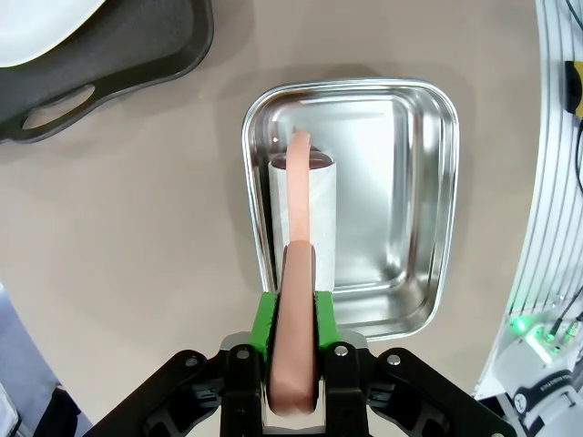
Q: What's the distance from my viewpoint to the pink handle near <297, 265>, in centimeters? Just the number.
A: 15.6
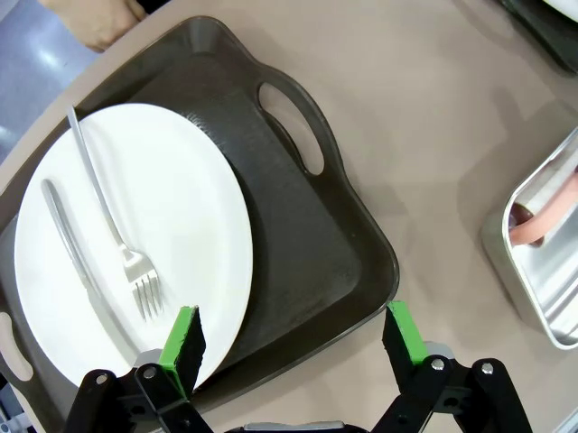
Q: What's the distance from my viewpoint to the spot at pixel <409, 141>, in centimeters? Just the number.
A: 24.2
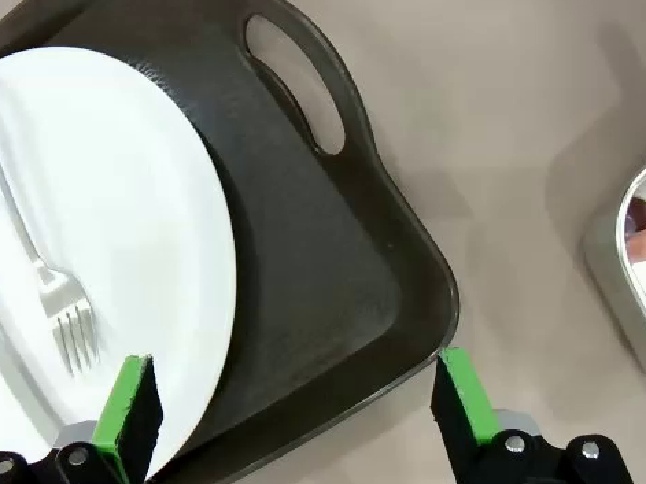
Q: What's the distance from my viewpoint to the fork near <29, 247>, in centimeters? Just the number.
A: 23.3
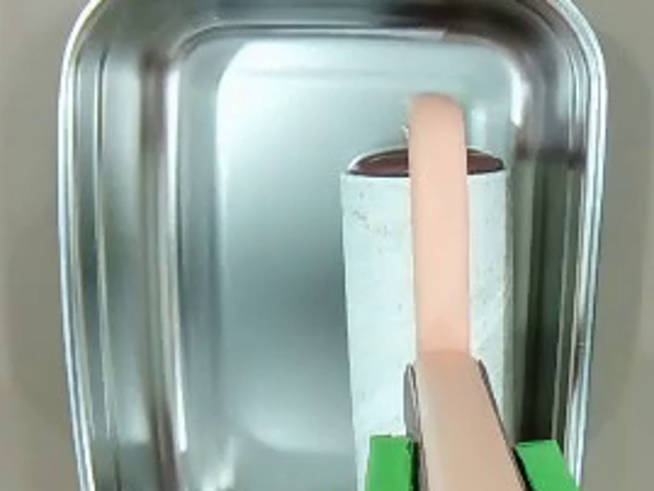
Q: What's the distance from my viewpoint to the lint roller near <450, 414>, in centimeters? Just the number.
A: 14.6
